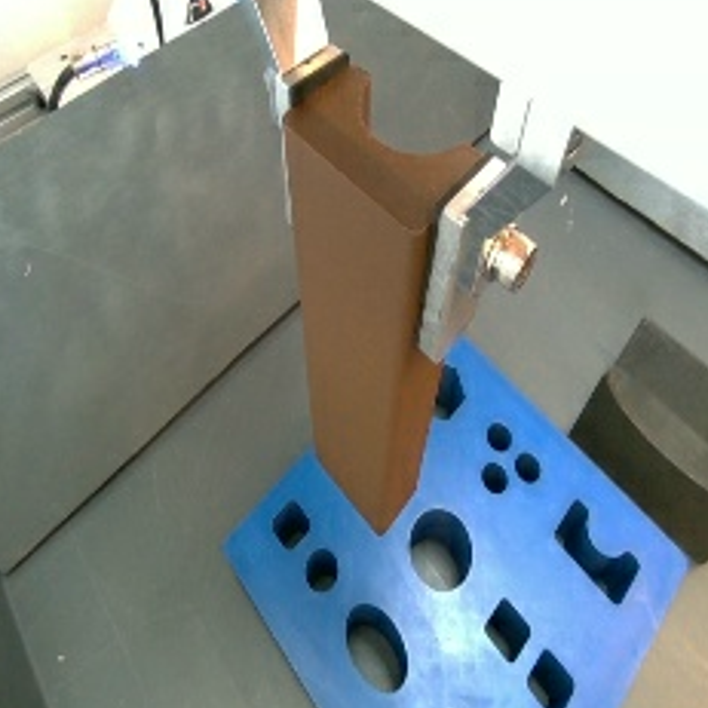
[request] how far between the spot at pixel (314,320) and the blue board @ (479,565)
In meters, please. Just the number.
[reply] 0.219
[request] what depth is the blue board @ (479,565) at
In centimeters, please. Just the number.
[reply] 32.5
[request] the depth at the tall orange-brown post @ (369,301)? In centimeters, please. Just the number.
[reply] 13.5
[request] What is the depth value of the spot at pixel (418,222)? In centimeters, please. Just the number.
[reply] 11.1
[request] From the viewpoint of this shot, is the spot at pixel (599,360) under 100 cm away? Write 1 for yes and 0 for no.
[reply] 1
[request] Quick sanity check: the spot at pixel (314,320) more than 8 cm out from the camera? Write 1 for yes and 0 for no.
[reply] 1
